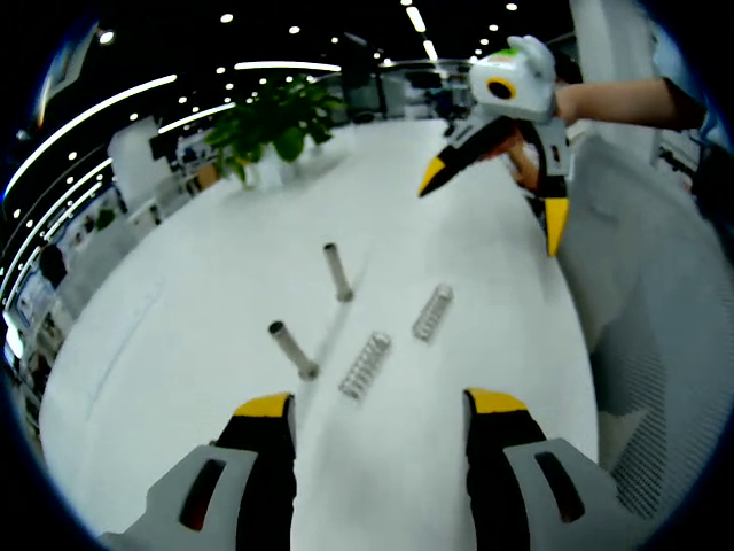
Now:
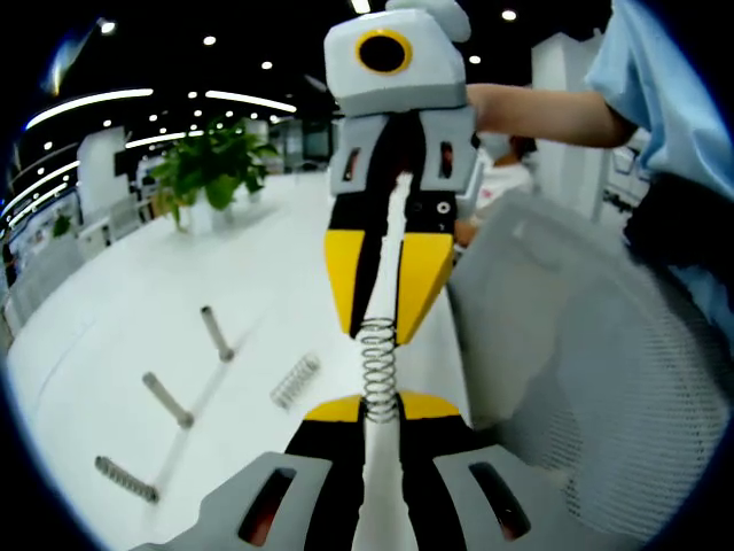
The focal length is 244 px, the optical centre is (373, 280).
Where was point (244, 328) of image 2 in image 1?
[357, 268]
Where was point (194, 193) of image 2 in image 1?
[260, 149]
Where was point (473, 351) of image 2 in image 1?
[575, 285]
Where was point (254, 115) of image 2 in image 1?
[289, 78]
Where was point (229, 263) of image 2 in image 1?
[316, 210]
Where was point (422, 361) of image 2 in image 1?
[539, 291]
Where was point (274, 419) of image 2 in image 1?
[416, 354]
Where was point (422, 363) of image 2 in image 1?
[539, 293]
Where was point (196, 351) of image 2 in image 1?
[306, 297]
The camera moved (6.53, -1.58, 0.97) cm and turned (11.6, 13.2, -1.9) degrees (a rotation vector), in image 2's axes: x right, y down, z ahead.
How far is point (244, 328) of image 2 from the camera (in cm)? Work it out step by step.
Same point in image 1: (357, 268)
Lens distortion: too large to triangulate
Depth ≈ 23.7 cm
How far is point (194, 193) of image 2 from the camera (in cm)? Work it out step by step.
Same point in image 1: (260, 149)
Lens distortion: too large to triangulate
Depth ≈ 44.4 cm
